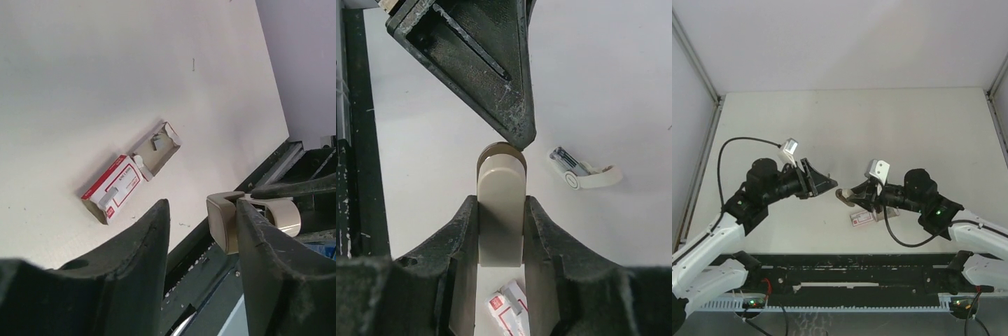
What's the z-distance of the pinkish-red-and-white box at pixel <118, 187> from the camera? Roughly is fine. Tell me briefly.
322 mm.

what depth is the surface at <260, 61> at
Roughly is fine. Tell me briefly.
About 638 mm from the camera.

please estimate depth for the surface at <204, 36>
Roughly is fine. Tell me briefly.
492 mm or so.

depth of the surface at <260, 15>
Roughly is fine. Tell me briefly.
Around 697 mm.

